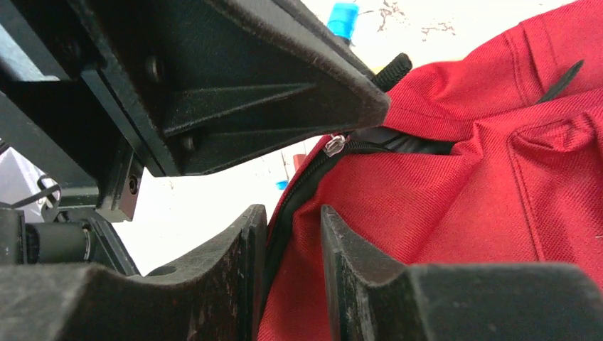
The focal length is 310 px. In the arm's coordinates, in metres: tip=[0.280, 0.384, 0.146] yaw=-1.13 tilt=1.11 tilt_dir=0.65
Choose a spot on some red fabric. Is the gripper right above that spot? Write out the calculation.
Red fabric: at (495, 202)
Where the gripper would land: (299, 212)
Offset right in the image: about 0.095 m
Offset up in the image: about 0.005 m
Image right, in the arm's axes = (cos(yaw), sin(yaw)) = (cos(-1.13), sin(-1.13)) = (0.427, -0.904)
Image up, in the arm's axes = (-sin(yaw), cos(yaw)) = (0.904, 0.427)
Move = offset right * image right + offset up * image up = 0.095 * (0.427, -0.904) + 0.005 * (0.904, 0.427) = (0.045, -0.084) m
New position = tip + move = (0.280, 0.384) + (0.045, -0.084) = (0.325, 0.300) m
Length of the move = sqrt(0.045^2 + (-0.084)^2) = 0.095 m
Lined up (within 0.02 m)? 0.095 >= 0.02, so no
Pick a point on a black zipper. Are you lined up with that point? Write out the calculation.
Black zipper: at (302, 191)
Where the gripper would land: (299, 212)
Offset right in the image: about 0.001 m
Offset up in the image: about 0.012 m
Image right, in the arm's axes = (cos(yaw), sin(yaw)) = (cos(-1.13), sin(-1.13)) = (0.427, -0.904)
Image up, in the arm's axes = (-sin(yaw), cos(yaw)) = (0.904, 0.427)
Move = offset right * image right + offset up * image up = 0.001 * (0.427, -0.904) + 0.012 * (0.904, 0.427) = (0.011, 0.004) m
New position = tip + move = (0.280, 0.384) + (0.011, 0.004) = (0.291, 0.388) m
Length of the move = sqrt(0.011^2 + 0.004^2) = 0.012 m
Lined up (within 0.02 m)? 0.012 < 0.02, so yes
